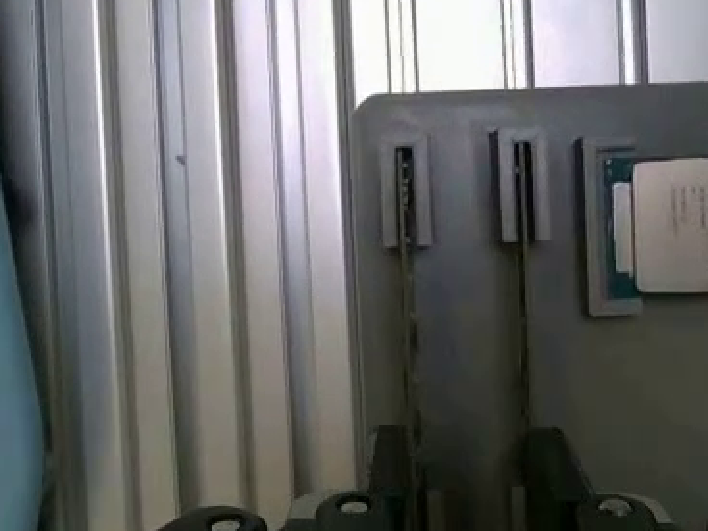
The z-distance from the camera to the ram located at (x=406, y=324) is 25.0 centimeters.
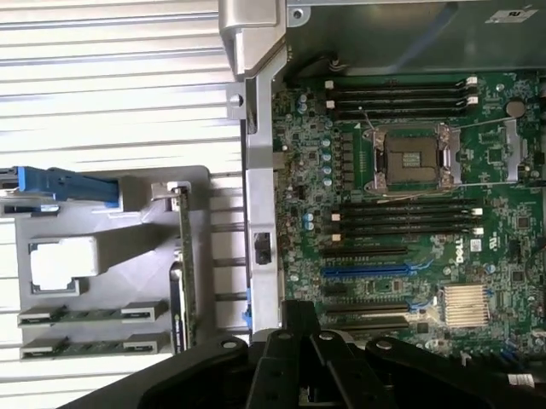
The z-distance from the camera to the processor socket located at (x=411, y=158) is 35.6 centimeters.
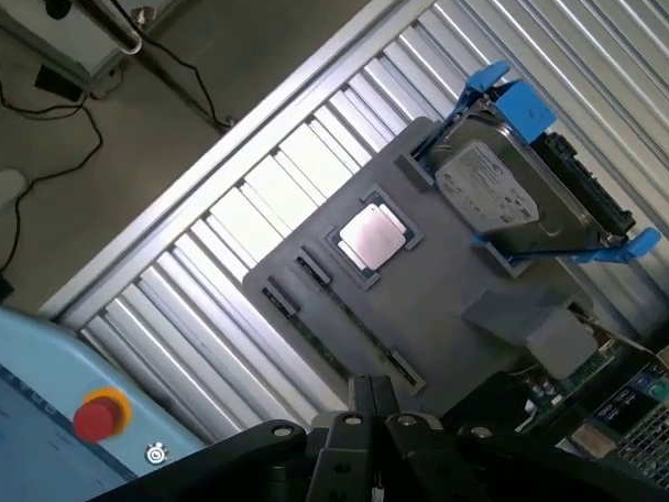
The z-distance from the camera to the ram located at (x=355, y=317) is 35.4 centimeters.
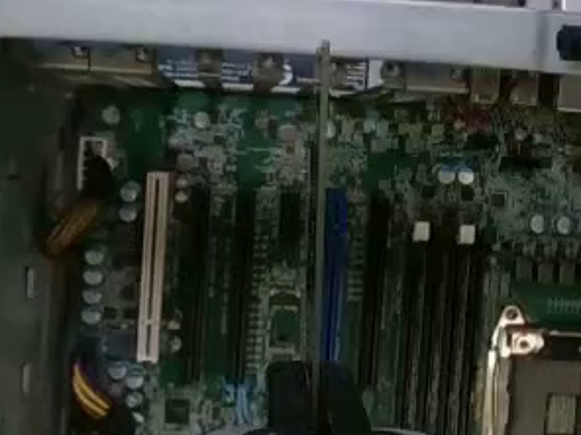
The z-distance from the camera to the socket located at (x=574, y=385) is 38.1 centimeters.
